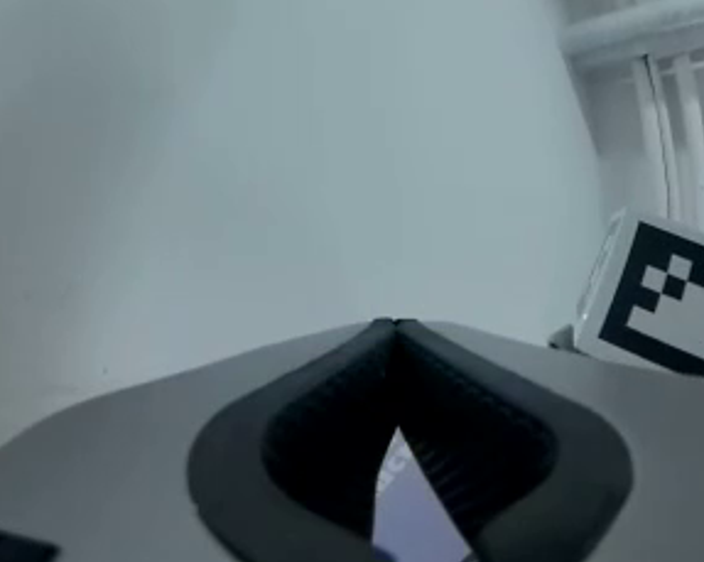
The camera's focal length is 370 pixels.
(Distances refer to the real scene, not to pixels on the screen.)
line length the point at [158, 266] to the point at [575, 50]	169 centimeters
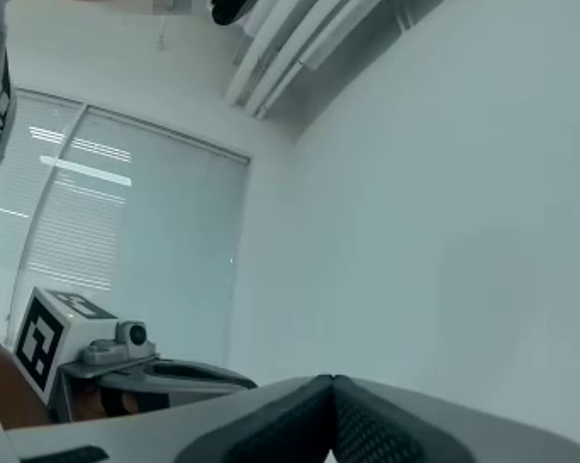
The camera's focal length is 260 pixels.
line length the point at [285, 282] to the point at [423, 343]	84 centimeters
